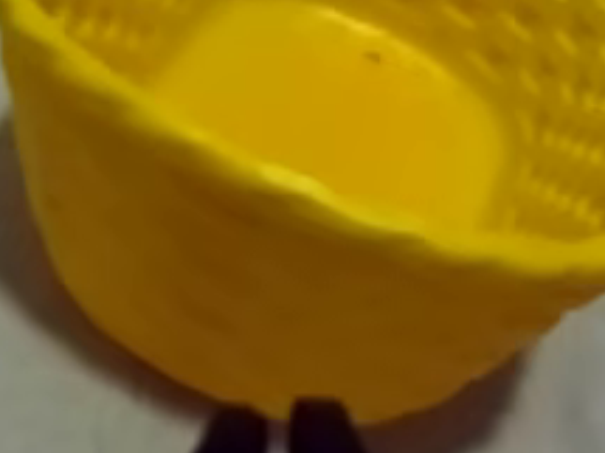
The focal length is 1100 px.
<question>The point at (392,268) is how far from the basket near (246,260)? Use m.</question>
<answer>0.033</answer>
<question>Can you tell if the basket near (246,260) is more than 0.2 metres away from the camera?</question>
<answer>yes</answer>
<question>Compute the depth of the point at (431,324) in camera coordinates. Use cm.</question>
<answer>24.6</answer>
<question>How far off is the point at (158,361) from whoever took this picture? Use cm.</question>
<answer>29.0</answer>
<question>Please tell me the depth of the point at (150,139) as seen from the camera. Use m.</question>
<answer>0.227</answer>
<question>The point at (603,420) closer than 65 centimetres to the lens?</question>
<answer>yes</answer>
